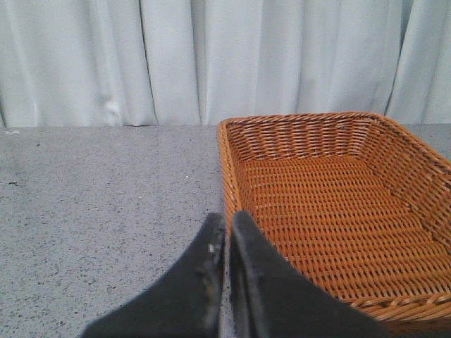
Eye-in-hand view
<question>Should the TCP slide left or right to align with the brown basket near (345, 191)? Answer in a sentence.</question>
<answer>I'd say right.</answer>
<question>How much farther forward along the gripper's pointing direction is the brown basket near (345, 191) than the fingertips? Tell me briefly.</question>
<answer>Close to 11.1 inches.</answer>
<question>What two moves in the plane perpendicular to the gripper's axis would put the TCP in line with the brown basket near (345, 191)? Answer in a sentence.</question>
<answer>It's 5.9 inches to the right and 4.7 inches down in the gripper's frame.</answer>
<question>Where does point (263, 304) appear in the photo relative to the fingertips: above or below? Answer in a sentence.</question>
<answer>In the photo, point (263, 304) is below the fingertips.</answer>
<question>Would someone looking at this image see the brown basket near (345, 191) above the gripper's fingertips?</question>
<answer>Yes.</answer>
